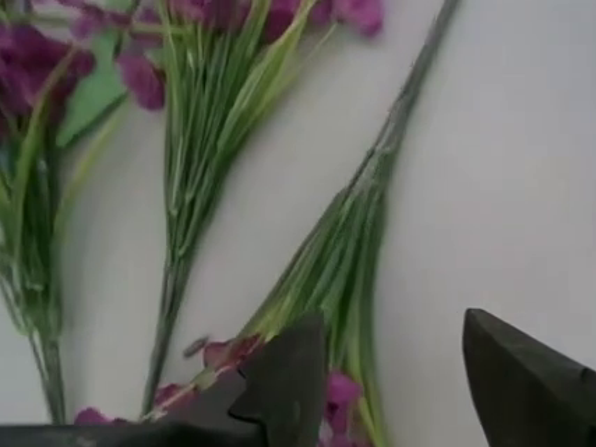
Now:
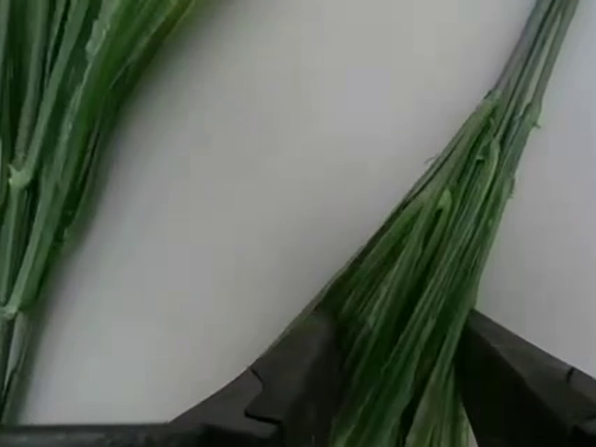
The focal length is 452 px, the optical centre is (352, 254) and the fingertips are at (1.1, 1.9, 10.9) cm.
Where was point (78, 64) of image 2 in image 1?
[213, 151]
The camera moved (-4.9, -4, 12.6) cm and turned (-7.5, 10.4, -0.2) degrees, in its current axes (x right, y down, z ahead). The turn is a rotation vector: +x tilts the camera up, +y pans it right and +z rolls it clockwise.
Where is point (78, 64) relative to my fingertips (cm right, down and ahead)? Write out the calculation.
Same point in image 1: (213, 151)
Lens distortion: too large to triangulate
Estimated depth: about 9.6 cm
Right of the camera = (x - centre x) * depth / focal length = (78 - 352) * 9.6 / 452 = -5.8 cm
Down from the camera = (y - centre y) * depth / focal length = (64 - 254) * 9.6 / 452 = -4.0 cm
From the fingertips = (right, down, depth) - fingertips = (-5.8, -4.0, 9.6) - (1.1, 1.9, 10.9) = (-6.9, -5.9, -1.3) cm
Between the fingers? no
